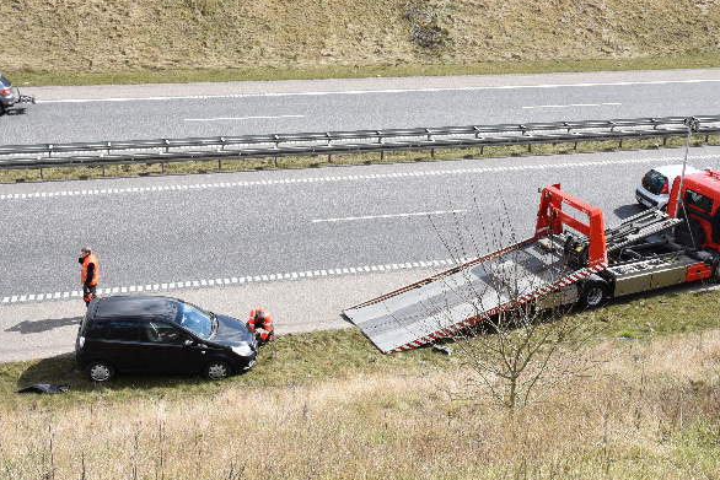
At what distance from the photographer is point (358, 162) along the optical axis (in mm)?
26752

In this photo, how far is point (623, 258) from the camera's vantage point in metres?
19.9

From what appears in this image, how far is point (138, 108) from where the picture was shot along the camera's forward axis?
104 ft

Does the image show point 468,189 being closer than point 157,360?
No

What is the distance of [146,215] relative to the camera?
2246cm

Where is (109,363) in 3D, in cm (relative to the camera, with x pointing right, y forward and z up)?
(-452, 1570, -224)

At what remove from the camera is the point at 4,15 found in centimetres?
3853

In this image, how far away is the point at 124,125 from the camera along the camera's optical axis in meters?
29.7

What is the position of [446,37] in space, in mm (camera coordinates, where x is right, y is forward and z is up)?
(4196, 41704, 9810)

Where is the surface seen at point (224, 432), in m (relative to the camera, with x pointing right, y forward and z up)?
(-1.95, 12.41, -2.77)

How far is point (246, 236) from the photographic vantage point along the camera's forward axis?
21.5 m

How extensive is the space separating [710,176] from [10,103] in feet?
74.7

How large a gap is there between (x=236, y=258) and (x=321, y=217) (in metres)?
3.01

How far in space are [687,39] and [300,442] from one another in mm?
39915

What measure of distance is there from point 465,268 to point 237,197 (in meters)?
7.93

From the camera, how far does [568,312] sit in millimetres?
17557

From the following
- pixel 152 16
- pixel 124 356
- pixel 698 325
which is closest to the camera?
pixel 124 356

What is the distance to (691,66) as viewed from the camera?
41057 millimetres

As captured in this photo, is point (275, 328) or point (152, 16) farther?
point (152, 16)

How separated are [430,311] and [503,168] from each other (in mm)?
10067

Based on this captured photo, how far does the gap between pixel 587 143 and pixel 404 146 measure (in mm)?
6751

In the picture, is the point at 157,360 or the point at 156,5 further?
the point at 156,5

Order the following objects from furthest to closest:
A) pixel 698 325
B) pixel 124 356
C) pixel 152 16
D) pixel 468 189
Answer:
pixel 152 16, pixel 468 189, pixel 698 325, pixel 124 356
